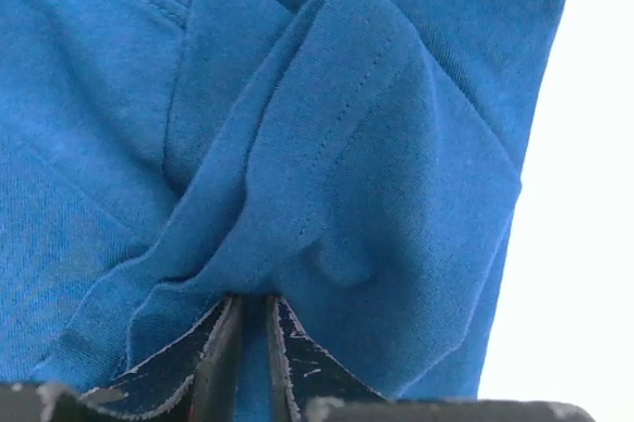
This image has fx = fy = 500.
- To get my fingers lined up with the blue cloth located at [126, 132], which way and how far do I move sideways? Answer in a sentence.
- The left-right offset of the blue cloth located at [126, 132] with respect to the end effector is 3.1 cm to the left.
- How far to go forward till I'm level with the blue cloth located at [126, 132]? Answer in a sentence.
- The fingertips would draw even with the blue cloth located at [126, 132] after a forward move of 2.0 cm.
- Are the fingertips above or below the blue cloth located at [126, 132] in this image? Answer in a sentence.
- In the image, the fingertips are below the blue cloth located at [126, 132].
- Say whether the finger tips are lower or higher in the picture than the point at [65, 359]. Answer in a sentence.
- The finger tips are higher in the picture.
